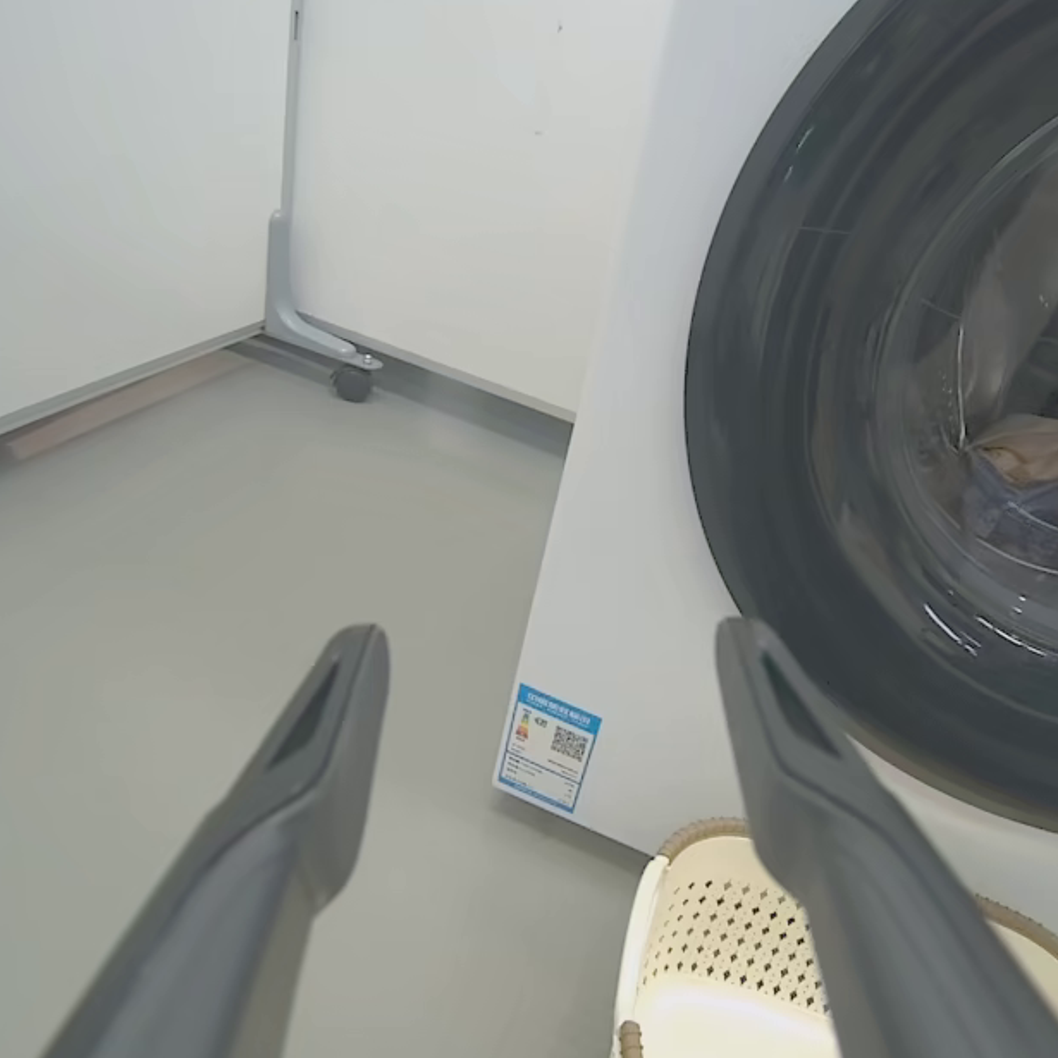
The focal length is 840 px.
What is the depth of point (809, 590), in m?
0.437
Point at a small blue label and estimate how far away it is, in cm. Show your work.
Pixel: (554, 726)
Opposite edges: (509, 736), (589, 762)
Size in the image = √((589 − 509)² + (762 − 736)²) = 84 px
Real size ≈ 5.8 cm
Depth = focal length × real size ÷ size in the image = 840 × 5.8 ÷ 84 = 58.0 cm
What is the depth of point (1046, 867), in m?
0.470
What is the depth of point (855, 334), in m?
0.395
